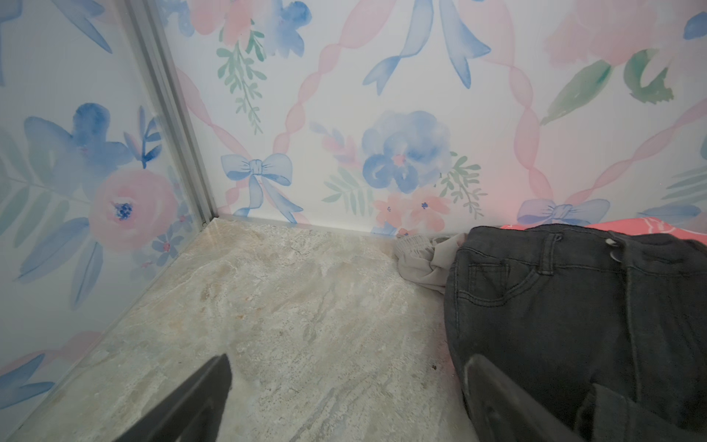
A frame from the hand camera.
Input: I want to know how far the jeans seen at column 573, row 306 is from the camera. Measure in m. No need to be exact. Use a full sentence.
Output: The image puts the jeans seen at column 573, row 306 at a depth of 0.23 metres.
Input: Please report the distance between the lens and the surface at column 291, row 408. Measure in m. No need to be exact. Use a full sentence.
Output: In this image, the depth of the surface at column 291, row 408 is roughly 0.26 metres.
Input: I wonder if the surface at column 366, row 291 is further away from the camera than the surface at column 247, row 153. Yes or no?
Output: No
